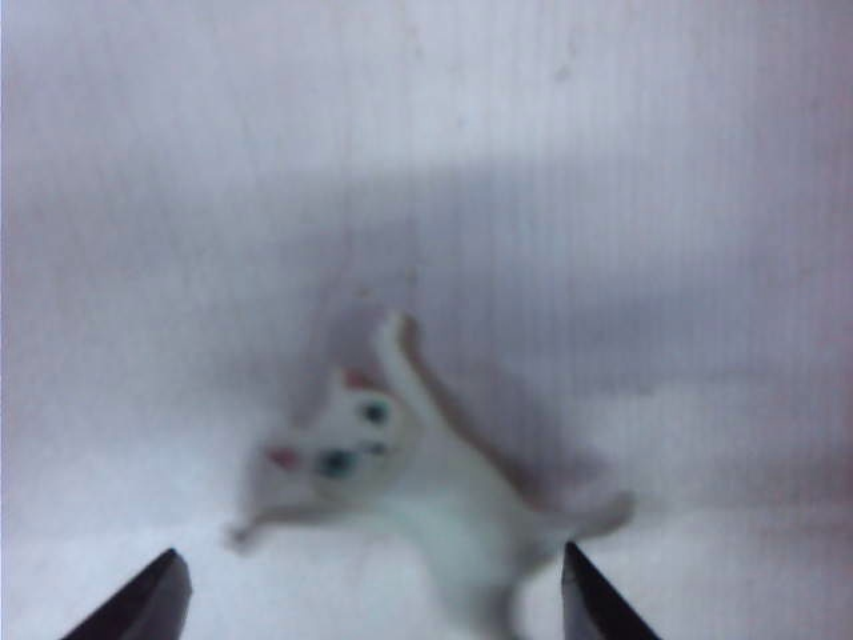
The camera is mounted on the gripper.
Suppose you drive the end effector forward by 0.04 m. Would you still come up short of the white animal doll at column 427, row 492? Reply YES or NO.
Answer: NO
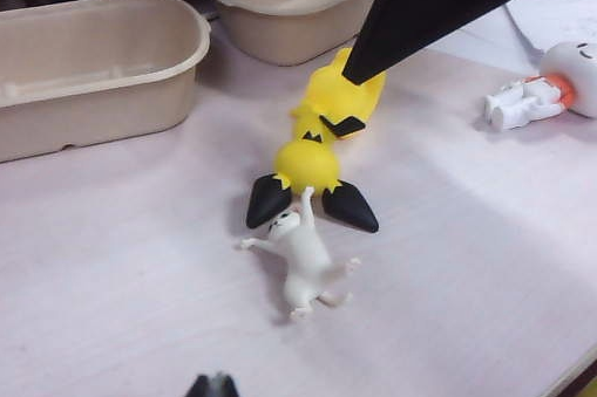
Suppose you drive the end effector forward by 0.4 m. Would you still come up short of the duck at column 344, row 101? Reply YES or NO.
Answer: NO
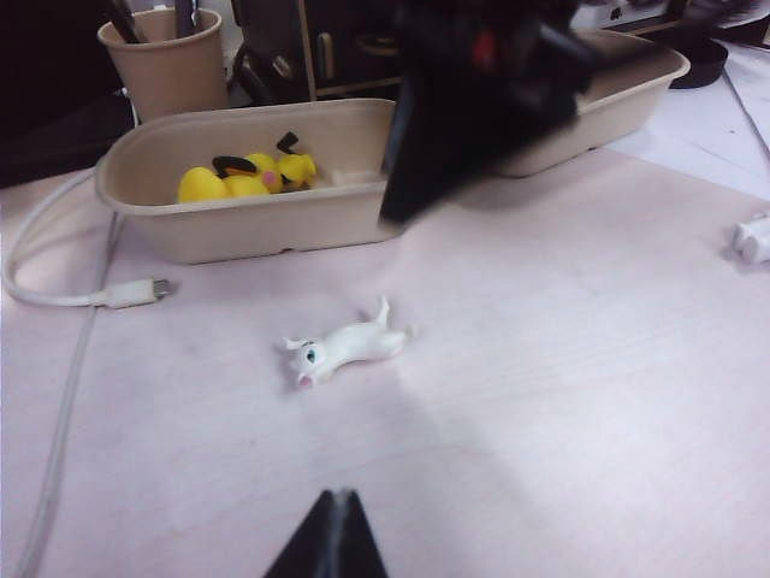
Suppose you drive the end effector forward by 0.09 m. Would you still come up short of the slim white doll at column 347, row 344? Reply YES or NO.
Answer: YES
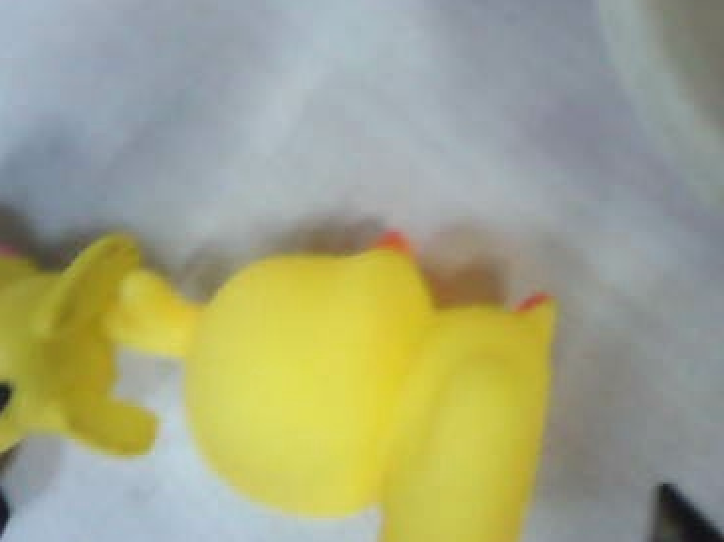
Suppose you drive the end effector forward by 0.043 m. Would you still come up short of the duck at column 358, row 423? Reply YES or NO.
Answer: NO
